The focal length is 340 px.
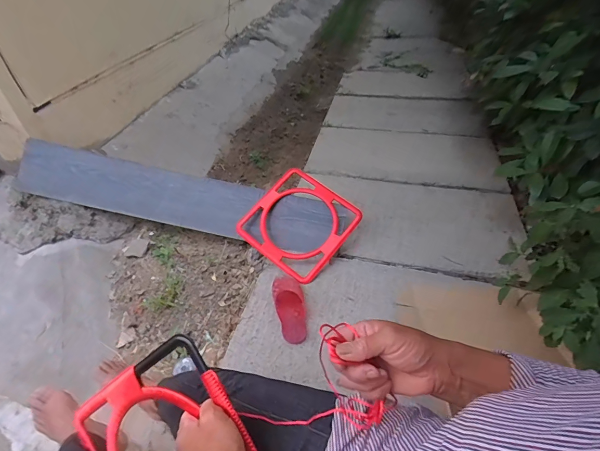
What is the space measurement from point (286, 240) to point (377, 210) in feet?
1.176

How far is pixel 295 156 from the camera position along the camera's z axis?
169.3cm

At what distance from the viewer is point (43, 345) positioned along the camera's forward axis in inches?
41.15

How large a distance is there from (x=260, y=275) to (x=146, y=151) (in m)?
0.889

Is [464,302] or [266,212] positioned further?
[266,212]

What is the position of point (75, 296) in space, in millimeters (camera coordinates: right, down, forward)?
(-735, 231, 1121)

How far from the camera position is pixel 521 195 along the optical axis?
1.276 m

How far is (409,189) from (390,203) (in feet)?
0.463

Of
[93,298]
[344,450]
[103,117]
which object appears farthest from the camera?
[103,117]

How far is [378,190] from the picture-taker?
136.9 cm

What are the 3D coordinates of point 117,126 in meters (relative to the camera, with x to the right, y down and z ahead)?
(-0.842, -0.454, 1.576)

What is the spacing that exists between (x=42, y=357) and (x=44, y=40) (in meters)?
1.118

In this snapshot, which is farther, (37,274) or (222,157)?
(222,157)

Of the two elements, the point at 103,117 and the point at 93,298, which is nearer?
the point at 93,298

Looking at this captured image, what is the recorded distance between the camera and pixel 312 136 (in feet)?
6.010

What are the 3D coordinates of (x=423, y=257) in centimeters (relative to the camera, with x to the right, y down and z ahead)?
(41.0, 10.4, 113.5)

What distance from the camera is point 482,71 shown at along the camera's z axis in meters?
1.242

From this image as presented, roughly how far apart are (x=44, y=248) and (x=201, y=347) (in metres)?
0.684

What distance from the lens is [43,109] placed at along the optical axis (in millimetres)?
1282

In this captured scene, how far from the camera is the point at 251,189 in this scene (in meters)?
1.249

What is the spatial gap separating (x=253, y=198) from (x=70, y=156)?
660 mm

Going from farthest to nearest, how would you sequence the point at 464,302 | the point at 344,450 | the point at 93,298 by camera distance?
the point at 93,298 → the point at 464,302 → the point at 344,450

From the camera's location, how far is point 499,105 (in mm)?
1112
